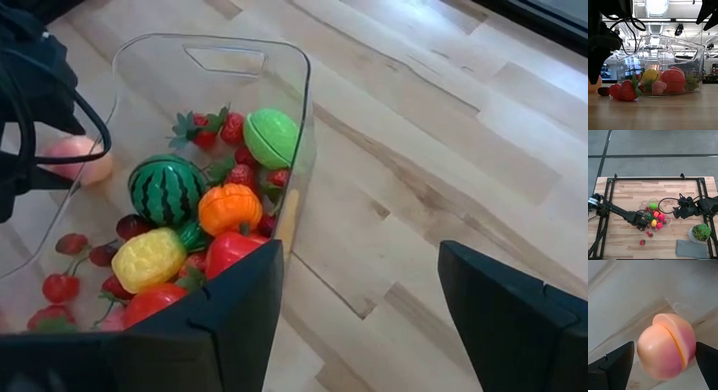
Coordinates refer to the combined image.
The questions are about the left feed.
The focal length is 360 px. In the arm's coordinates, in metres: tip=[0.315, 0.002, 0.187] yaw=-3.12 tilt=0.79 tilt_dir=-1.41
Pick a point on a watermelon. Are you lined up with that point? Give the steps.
Watermelon: at (168, 187)
Going straight down, the gripper lands at: (382, 314)
Offset right in the picture ≈ -0.170 m
Offset up in the picture ≈ 0.094 m
Picture right, in the arm's axes = (cos(yaw), sin(yaw)) = (cos(-3.12), sin(-3.12)) = (-1.000, -0.022)
Picture up, in the arm's axes = (-sin(yaw), cos(yaw)) = (0.022, -1.000)
Move = offset right * picture right + offset up * picture up = -0.170 * (-1.000, -0.022) + 0.094 * (0.022, -1.000) = (0.172, -0.090) m
New position = tip + move = (0.315, 0.002) + (0.172, -0.090) = (0.487, -0.088) m
Length of the move = sqrt(0.172^2 + (-0.090)^2) = 0.194 m
Lined up (within 0.02 m)? 0.194 >= 0.02, so no
